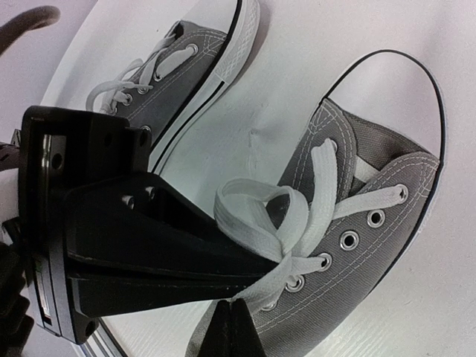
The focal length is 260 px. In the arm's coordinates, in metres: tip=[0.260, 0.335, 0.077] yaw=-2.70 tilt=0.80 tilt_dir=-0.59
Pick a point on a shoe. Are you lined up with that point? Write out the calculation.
Shoe: pixel (346, 208)
Where the gripper would land if lowered vertically: (291, 275)
Error right in the image ≈ 0.040 m
Error up in the image ≈ 0.040 m
Image right, in the arm's axes = (cos(yaw), sin(yaw)) = (cos(-2.70), sin(-2.70)) = (-0.904, -0.427)
Image up, in the arm's axes = (-sin(yaw), cos(yaw)) = (0.427, -0.904)
Move = error right * image right + error up * image up = 0.040 * (-0.904, -0.427) + 0.040 * (0.427, -0.904) = (-0.019, -0.053) m
New position = tip + move = (0.260, 0.335) + (-0.019, -0.053) = (0.241, 0.282) m
Distance to move = sqrt((-0.019)^2 + (-0.053)^2) = 0.056 m
Lined up (within 0.02 m)? 0.056 >= 0.02, so no
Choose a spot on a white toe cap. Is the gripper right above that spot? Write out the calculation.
White toe cap: pixel (387, 91)
Where the gripper would land if lowered vertically: (291, 275)
Error right in the image ≈ 0.070 m
Error up in the image ≈ 0.096 m
Image right, in the arm's axes = (cos(yaw), sin(yaw)) = (cos(-2.70), sin(-2.70)) = (-0.904, -0.427)
Image up, in the arm's axes = (-sin(yaw), cos(yaw)) = (0.427, -0.904)
Move = error right * image right + error up * image up = 0.070 * (-0.904, -0.427) + 0.096 * (0.427, -0.904) = (-0.022, -0.117) m
New position = tip + move = (0.260, 0.335) + (-0.022, -0.117) = (0.238, 0.218) m
Distance to move = sqrt((-0.022)^2 + (-0.117)^2) = 0.119 m
Lined up (within 0.02 m)? 0.119 >= 0.02, so no
